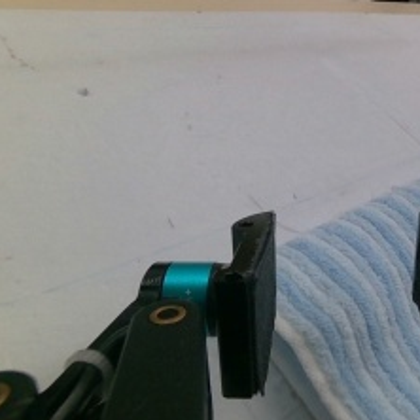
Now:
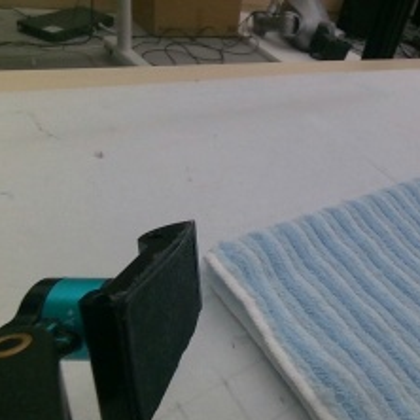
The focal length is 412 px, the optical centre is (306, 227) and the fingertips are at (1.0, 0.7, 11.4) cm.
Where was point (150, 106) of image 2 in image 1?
[144, 38]
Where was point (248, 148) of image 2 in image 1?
[257, 94]
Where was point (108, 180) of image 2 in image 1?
[94, 123]
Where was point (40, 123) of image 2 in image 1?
[13, 50]
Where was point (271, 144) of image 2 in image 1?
[282, 91]
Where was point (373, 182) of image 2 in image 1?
[396, 142]
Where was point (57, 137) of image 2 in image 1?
[33, 67]
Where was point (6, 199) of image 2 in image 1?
out of view
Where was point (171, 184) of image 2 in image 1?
[168, 132]
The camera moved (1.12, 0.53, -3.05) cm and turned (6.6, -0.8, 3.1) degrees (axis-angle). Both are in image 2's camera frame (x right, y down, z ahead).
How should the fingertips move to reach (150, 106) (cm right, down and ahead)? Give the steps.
In image 1: (144, 38)
Lens distortion: small
With the camera's turn undone = (144, 38) rotated by (-6.6, 0.8, -3.1) degrees = (149, 102)
Parallax in y = 102 - 106 = -4 px, too small to triangulate
Depth by eye ≈ 32.0 cm
Right of the camera = (x - centre x) × depth / focal length = (150 - 306) × 32.0 / 412 = -12.1 cm
Down from the camera = (y - centre y) × depth / focal length = (106 - 227) × 32.0 / 412 = -9.4 cm
From the fingertips = (right, down, depth) - fingertips = (-12.1, -9.4, 32.0) - (1.0, 0.7, 11.4) = (-13.1, -10.1, 20.6) cm
Between the fingers? no
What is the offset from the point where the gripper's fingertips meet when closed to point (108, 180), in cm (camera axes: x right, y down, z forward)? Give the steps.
In image 1: (94, 123)
Lens distortion: small
With the camera's turn undone = (94, 123) rotated by (-6.6, 0.8, -3.1) degrees = (102, 184)
Parallax in x = 102 - 108 = -6 px, too small to triangulate
Depth by eye ≈ 24.3 cm
Right of the camera = (x - centre x) × depth / focal length = (108 - 306) × 24.3 / 412 = -11.7 cm
Down from the camera = (y - centre y) × depth / focal length = (180 - 227) × 24.3 / 412 = -2.8 cm
From the fingertips = (right, down, depth) - fingertips = (-11.7, -2.8, 24.3) - (1.0, 0.7, 11.4) = (-12.7, -3.5, 12.9) cm
Between the fingers? no
